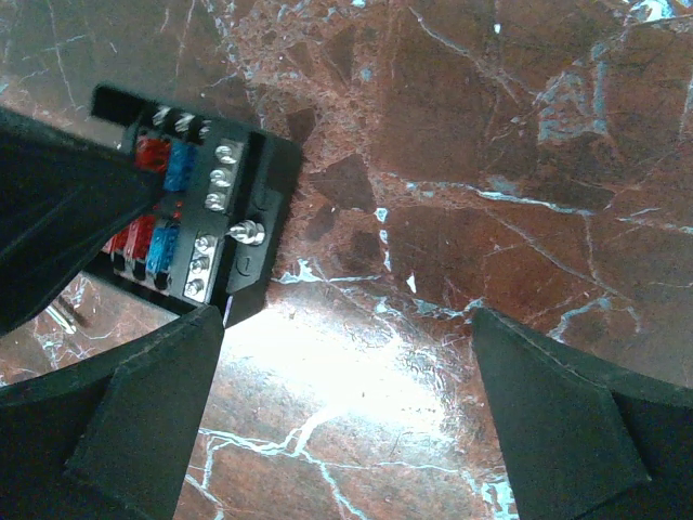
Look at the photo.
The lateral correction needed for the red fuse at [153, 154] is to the left.
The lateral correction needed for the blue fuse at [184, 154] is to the left.
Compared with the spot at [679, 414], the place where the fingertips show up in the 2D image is higher.
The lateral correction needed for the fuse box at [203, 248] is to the left.
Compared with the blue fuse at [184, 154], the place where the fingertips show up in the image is lower.
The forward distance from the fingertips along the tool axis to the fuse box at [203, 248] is 1.5 inches.
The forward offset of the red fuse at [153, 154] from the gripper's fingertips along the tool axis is 2.6 inches.
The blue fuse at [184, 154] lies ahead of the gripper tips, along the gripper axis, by 2.6 inches.
